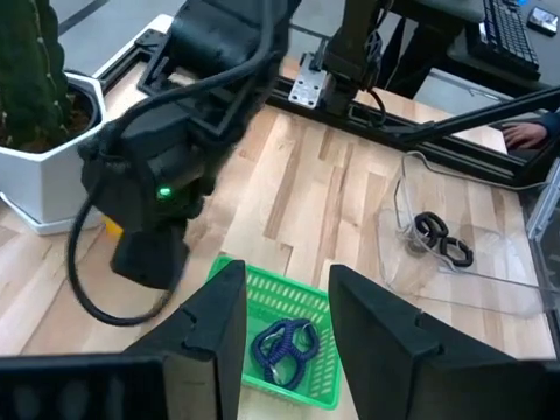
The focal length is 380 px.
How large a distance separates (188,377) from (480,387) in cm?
3.6

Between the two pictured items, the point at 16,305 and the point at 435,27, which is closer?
the point at 16,305

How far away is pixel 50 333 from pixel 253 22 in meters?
0.346

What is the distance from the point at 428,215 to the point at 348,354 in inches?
21.05

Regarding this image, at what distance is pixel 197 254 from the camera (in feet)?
1.509

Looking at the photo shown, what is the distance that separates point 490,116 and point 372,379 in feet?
2.085

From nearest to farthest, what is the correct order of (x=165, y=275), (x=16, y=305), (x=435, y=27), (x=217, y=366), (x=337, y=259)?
(x=217, y=366) < (x=165, y=275) < (x=16, y=305) < (x=337, y=259) < (x=435, y=27)

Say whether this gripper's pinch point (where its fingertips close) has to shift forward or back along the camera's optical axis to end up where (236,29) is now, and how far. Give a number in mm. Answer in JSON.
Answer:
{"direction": "forward", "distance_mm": 143}

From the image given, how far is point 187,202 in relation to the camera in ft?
1.129

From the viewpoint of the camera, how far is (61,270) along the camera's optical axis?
0.405 meters

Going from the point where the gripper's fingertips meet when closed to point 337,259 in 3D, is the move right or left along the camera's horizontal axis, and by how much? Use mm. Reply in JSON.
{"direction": "right", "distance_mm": 72}

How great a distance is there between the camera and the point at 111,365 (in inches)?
1.37

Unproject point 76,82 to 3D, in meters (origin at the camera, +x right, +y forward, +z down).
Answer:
(-0.204, 0.366, -0.128)

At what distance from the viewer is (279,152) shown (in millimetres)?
609

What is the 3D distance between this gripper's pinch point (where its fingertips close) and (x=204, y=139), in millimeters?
175

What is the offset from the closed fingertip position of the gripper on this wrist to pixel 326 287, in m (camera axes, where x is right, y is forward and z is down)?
(0.053, 0.366, 0.077)

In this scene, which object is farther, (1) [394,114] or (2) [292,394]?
(1) [394,114]

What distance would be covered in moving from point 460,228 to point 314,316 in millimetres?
308

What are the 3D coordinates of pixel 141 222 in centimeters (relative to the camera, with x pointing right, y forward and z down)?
(-9.5, 25.4, 0.8)

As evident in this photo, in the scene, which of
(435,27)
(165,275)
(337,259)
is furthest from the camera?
(435,27)

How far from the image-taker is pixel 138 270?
31.4 cm

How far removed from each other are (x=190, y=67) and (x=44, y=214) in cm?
24.7

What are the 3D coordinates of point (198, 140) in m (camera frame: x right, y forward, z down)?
(-0.057, 0.261, -0.048)

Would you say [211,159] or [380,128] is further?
[380,128]

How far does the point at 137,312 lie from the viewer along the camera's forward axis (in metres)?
0.399

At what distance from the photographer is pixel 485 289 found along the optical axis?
0.476 meters

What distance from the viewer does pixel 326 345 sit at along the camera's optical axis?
40.9 centimetres
